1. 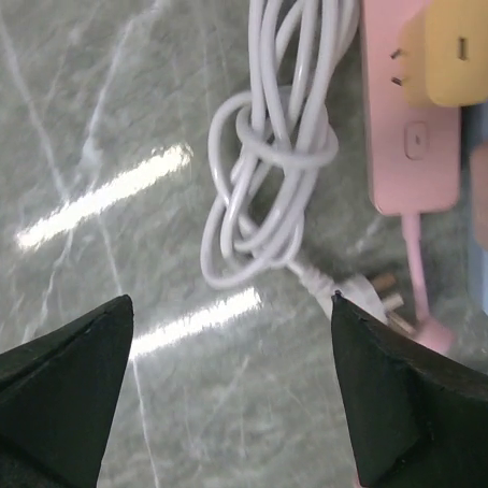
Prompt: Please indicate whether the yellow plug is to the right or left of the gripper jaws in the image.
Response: right

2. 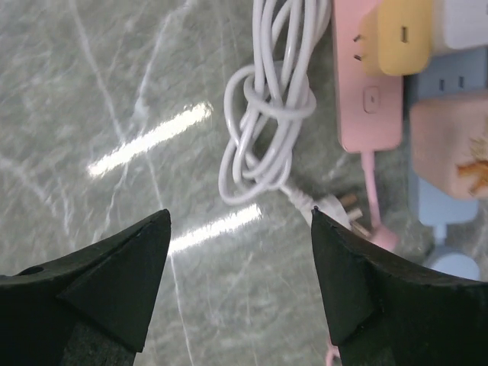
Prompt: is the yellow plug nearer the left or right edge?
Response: right

